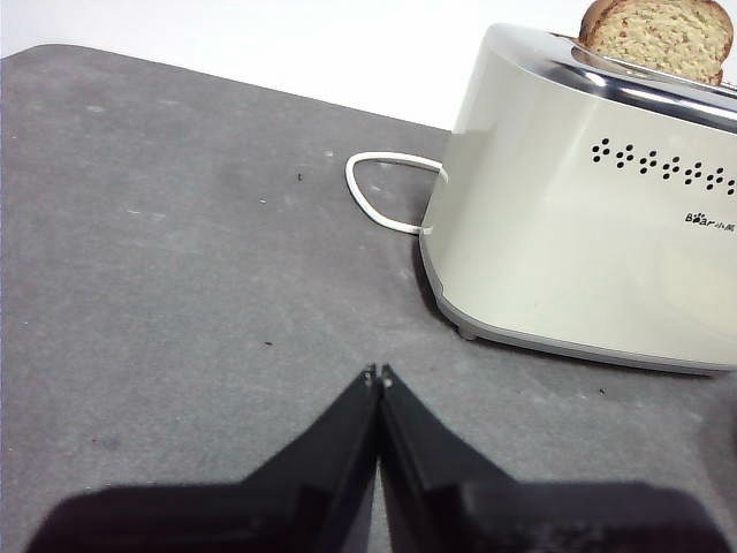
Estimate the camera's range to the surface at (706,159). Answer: 0.275 m
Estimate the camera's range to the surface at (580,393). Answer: 0.345 m
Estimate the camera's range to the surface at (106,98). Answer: 0.571 m
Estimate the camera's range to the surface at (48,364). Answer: 0.266 m
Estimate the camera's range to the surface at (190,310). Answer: 0.323 m
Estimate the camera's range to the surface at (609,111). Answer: 0.262 m
